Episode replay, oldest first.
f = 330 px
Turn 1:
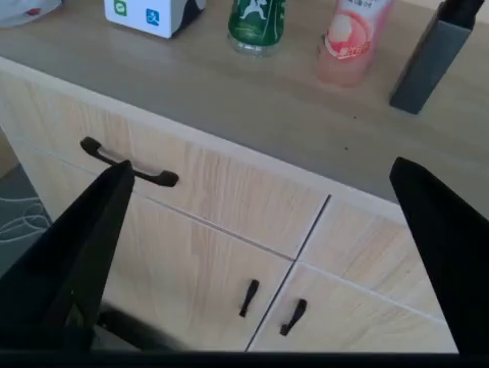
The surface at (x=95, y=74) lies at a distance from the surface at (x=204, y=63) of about 0.13 m.
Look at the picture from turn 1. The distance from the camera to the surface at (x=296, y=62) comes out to 0.44 m.
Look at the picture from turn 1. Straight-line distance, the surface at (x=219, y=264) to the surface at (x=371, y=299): 0.20 m.
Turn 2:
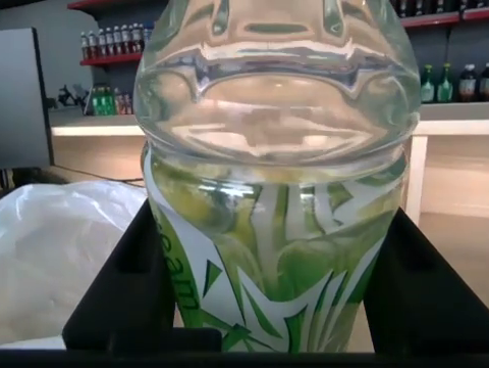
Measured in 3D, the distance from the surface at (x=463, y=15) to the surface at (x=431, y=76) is 0.39 m.
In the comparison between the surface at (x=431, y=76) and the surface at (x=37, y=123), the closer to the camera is the surface at (x=37, y=123).
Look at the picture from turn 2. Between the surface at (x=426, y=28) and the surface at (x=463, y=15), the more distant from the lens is the surface at (x=426, y=28).
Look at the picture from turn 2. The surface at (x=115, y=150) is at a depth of 0.83 m.
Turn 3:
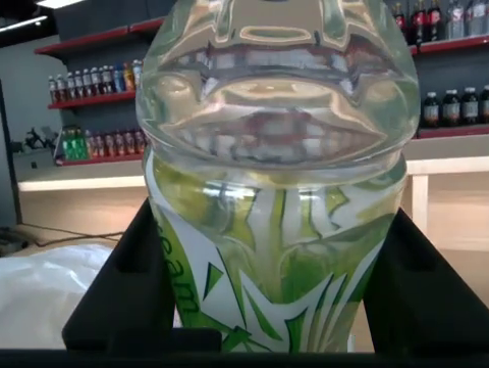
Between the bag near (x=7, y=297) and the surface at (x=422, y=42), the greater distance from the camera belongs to the surface at (x=422, y=42).
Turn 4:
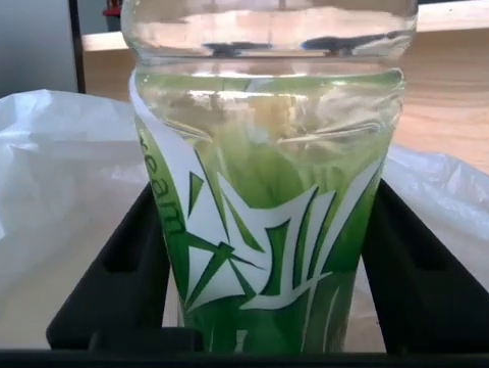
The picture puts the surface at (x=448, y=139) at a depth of 0.38 m.
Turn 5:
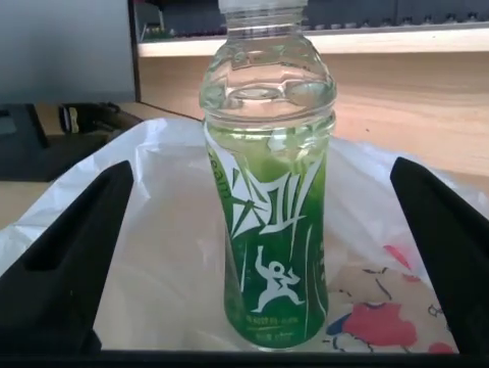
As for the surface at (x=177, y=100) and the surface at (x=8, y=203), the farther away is the surface at (x=177, y=100).
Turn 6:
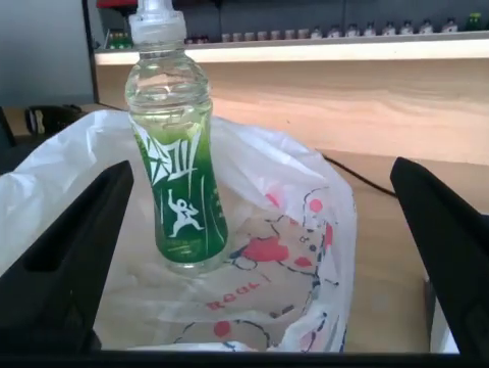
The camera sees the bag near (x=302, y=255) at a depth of 0.33 m.
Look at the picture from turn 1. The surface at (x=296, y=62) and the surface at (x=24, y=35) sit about 0.34 m from each other.
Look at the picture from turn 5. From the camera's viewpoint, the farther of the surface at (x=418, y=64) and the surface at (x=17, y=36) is the surface at (x=17, y=36).
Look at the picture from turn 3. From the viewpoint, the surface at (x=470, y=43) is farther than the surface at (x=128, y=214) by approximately 0.80 m.
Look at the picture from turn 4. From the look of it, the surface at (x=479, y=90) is 0.35 m from the camera.
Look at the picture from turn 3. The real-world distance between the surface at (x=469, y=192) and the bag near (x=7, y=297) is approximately 0.62 m.
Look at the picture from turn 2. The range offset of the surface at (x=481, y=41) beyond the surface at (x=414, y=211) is 1.16 m.
